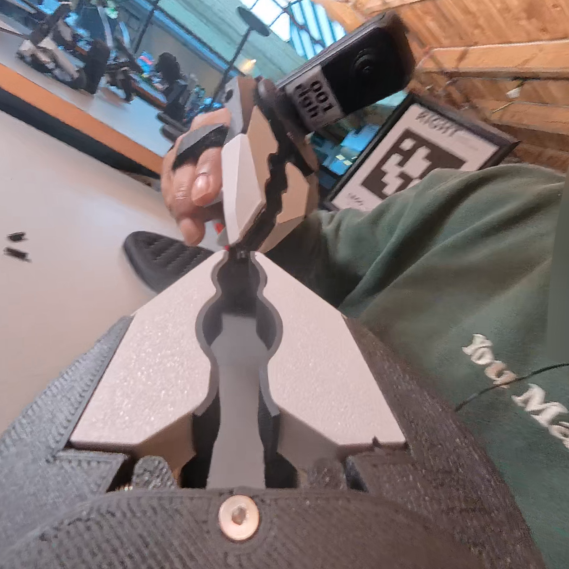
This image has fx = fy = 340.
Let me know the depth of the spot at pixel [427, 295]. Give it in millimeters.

The spot at pixel [427, 295] has a depth from the camera of 321 millimeters.

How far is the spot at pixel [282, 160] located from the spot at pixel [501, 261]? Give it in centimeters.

In the real scene, the spot at pixel [282, 160] and the spot at pixel [501, 261] are separated by 19.9 centimeters, point to point.

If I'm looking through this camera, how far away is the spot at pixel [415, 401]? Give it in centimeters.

The spot at pixel [415, 401] sits 7.7 centimeters from the camera.

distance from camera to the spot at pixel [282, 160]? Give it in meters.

The estimated depth of the spot at pixel [282, 160] from the camera is 0.233 meters.

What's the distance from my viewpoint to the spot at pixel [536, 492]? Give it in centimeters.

Measured from the camera, the spot at pixel [536, 492] is 20.0 centimeters away.

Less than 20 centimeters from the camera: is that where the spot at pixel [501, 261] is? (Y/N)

N

